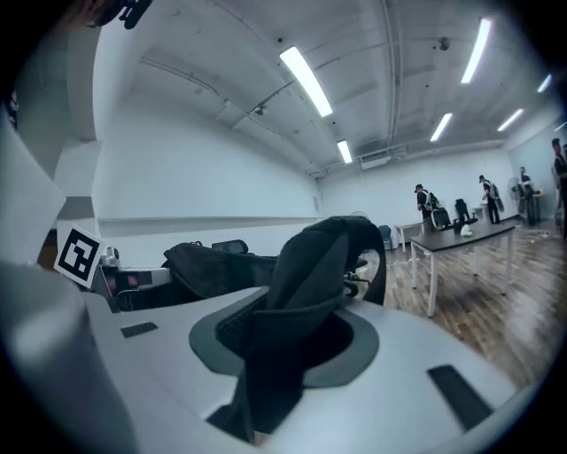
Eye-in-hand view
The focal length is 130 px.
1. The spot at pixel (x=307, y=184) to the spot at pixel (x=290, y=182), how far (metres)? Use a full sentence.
Between the spot at pixel (x=307, y=184) and the spot at pixel (x=290, y=182), the distance is 1.08 meters.
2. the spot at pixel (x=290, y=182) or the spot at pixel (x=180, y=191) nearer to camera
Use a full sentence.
Of the spot at pixel (x=290, y=182) and the spot at pixel (x=180, y=191), the camera is closer to the spot at pixel (x=180, y=191).
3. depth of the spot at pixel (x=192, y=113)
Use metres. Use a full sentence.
The range from the camera to the spot at pixel (x=192, y=113) is 1.32 meters.
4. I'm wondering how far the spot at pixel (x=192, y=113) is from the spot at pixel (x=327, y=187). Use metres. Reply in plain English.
Straight-line distance, the spot at pixel (x=327, y=187) to the spot at pixel (x=192, y=113): 4.36 meters.
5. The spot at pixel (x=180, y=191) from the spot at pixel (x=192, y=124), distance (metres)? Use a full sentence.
The real-world distance between the spot at pixel (x=180, y=191) and the spot at pixel (x=192, y=124) is approximately 1.00 meters.
